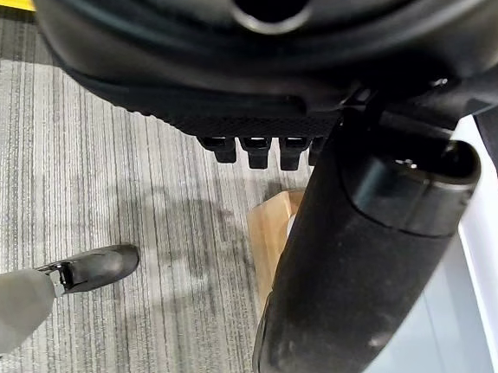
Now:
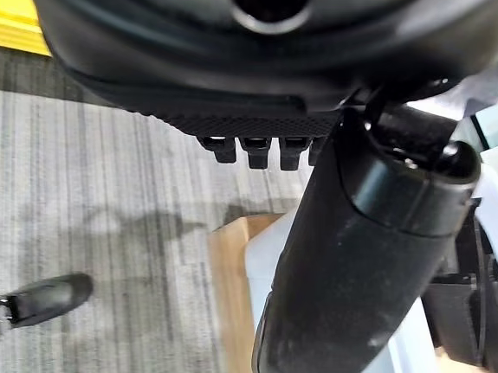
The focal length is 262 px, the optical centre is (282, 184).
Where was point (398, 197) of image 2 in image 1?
on the gripper
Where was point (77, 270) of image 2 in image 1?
[125, 241]
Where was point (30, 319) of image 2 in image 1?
[83, 285]
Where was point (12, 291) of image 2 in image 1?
[66, 258]
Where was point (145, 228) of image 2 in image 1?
[187, 203]
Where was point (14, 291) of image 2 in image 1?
[68, 258]
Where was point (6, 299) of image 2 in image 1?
[60, 265]
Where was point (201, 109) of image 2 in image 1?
on the gripper
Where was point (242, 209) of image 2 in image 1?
[282, 187]
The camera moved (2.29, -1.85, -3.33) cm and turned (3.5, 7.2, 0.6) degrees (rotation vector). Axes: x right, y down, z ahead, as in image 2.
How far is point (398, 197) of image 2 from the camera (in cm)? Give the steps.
In image 1: it moves with the camera, so can't triangulate
Depth ≈ 6.2 cm
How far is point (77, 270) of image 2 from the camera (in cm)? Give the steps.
In image 1: (125, 241)
Lens distortion: small
Corrected for the turn = (125, 241) rotated by (-3.5, -7.2, -0.6) degrees = (74, 266)
Parallax in y = 266 - 270 = -4 px, too small to triangulate
Depth ≈ 49.2 cm
